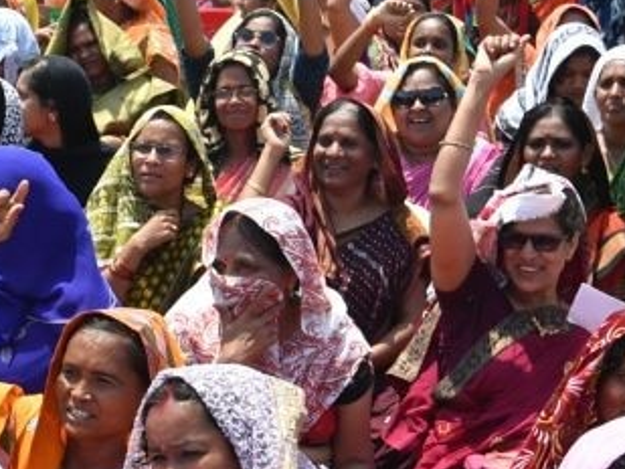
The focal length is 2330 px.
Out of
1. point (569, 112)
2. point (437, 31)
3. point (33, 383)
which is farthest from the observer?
point (437, 31)

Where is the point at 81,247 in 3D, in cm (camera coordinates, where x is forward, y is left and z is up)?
(474, 47, -3)

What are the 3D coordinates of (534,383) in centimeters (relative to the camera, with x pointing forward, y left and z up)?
(457, -43, -29)

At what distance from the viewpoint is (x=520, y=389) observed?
4.58 metres

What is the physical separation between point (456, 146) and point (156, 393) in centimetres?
168

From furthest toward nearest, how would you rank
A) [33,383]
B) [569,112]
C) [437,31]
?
1. [437,31]
2. [569,112]
3. [33,383]

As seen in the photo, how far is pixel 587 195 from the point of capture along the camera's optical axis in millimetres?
5466

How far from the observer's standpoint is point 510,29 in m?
9.05

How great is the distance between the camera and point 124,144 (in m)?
5.53

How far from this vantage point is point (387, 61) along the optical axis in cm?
834

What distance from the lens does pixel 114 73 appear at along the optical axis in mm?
7027

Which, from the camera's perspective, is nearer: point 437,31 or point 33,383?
point 33,383

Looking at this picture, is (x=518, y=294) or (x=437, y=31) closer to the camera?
(x=518, y=294)

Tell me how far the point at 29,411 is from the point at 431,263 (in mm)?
1193

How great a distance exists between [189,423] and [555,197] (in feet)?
5.15

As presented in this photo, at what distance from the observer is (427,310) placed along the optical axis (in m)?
4.95

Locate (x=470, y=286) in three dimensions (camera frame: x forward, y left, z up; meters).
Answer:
(4.81, -0.32, -0.10)

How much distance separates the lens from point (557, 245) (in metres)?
4.72

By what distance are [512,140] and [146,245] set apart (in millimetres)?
1017

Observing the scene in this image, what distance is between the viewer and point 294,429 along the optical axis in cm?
344

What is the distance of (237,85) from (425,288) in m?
1.13

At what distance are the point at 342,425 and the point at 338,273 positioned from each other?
0.66 metres

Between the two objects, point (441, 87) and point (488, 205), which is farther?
point (441, 87)
